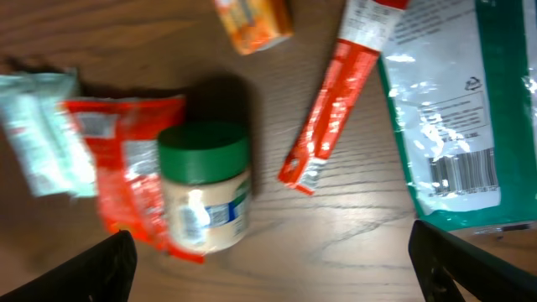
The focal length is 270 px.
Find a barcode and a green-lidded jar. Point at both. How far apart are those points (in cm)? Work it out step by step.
Barcode: pixel (463, 172), depth ~ 18.1 cm
Green-lidded jar: pixel (204, 147), depth ~ 17.4 cm
Difference in the image plane ~ 17.3 cm
Depth difference = 18.1 - 17.4 = 0.7 cm
Straight-line distance = sqrt(difference in the image plane**2 + depth difference**2) = sqrt(17.3**2 + 0.7**2) = 17.3 cm
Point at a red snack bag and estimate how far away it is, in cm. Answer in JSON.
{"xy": [120, 124], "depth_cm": 21.8}
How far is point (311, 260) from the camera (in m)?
0.259
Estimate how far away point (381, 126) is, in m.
0.197
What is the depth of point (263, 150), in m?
0.227
